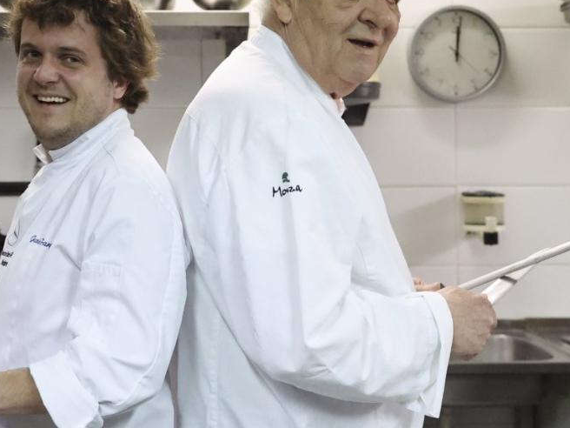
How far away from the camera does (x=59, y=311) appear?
1293 millimetres

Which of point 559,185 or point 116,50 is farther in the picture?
point 559,185

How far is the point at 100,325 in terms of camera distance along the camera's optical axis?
3.98ft

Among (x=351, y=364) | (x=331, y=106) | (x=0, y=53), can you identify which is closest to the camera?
(x=351, y=364)

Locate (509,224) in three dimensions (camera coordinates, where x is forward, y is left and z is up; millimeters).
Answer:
(2901, -665, -29)

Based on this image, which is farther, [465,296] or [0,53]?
[0,53]

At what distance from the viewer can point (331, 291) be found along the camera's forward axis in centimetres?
122

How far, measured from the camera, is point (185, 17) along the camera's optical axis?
7.94ft

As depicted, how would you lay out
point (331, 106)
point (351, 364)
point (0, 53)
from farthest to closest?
point (0, 53), point (331, 106), point (351, 364)

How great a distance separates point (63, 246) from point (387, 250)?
46 centimetres

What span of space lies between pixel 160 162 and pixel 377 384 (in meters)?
1.66

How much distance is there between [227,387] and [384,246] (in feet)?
0.97

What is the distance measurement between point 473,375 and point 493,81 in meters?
0.91

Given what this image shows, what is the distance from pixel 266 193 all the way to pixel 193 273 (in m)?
0.20

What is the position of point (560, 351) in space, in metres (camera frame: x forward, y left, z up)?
(2.55, -0.71, -0.36)

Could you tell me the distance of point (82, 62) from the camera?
4.49 ft

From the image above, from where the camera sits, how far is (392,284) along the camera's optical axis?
1.36m

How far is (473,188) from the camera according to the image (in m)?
2.89

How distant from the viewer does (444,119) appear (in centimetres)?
288

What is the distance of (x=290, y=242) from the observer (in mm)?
1231

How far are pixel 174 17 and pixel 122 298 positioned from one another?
4.42 feet

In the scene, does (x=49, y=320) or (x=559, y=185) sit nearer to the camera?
(x=49, y=320)

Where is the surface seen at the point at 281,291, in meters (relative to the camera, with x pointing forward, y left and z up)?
(1.22, 0.00, -0.10)
